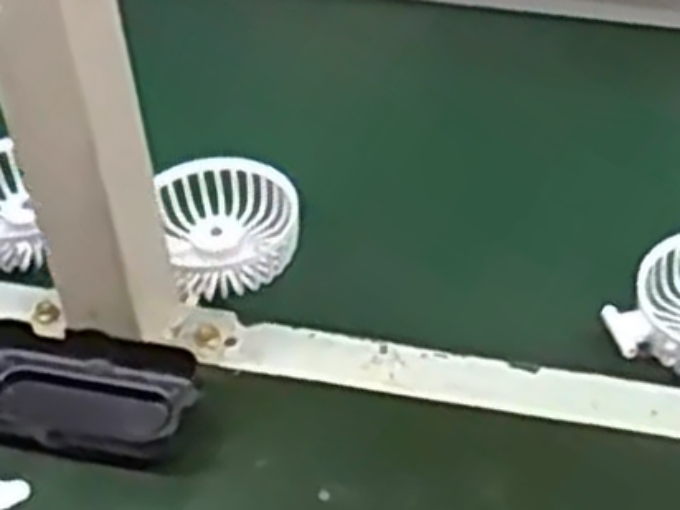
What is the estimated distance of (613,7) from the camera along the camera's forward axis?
865 millimetres

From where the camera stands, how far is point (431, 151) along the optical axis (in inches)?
31.76

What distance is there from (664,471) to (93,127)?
280mm

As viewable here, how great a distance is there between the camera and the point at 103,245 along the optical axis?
537mm

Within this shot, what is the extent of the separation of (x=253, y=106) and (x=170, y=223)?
16.1cm

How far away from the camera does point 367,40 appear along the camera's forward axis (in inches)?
33.56

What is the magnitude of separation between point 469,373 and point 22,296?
0.753 feet

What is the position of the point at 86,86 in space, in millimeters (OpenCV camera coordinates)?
(-102, -68, 490)

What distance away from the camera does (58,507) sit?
0.518m

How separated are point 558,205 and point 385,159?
0.394ft

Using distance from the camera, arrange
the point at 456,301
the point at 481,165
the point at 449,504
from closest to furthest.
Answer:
1. the point at 449,504
2. the point at 456,301
3. the point at 481,165

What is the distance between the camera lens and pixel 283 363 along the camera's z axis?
0.580 metres

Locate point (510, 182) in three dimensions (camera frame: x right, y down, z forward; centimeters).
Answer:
(11.5, -4.9, 79.3)

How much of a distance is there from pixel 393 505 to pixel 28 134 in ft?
0.709

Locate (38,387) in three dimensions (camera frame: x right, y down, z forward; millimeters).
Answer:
(-137, 60, 558)

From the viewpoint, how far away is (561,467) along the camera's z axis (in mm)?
500

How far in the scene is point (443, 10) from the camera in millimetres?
875

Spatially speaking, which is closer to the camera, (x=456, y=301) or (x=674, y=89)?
(x=456, y=301)

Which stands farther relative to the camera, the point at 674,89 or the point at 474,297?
the point at 674,89

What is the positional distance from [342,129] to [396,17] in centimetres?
11.6

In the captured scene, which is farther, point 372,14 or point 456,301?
point 372,14

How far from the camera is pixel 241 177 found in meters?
0.672

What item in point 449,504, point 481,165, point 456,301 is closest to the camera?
point 449,504
